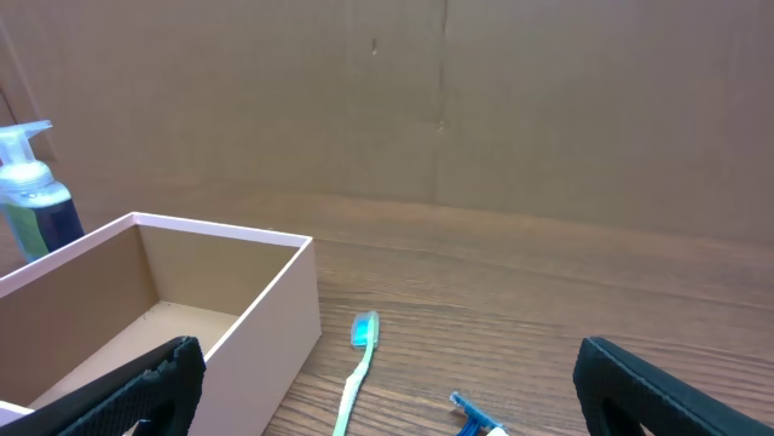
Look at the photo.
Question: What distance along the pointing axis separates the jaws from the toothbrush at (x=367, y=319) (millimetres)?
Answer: 234 mm

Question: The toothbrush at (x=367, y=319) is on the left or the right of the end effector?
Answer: left

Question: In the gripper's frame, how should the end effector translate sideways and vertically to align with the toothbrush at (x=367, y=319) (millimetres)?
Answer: 18 mm to the left and 178 mm down

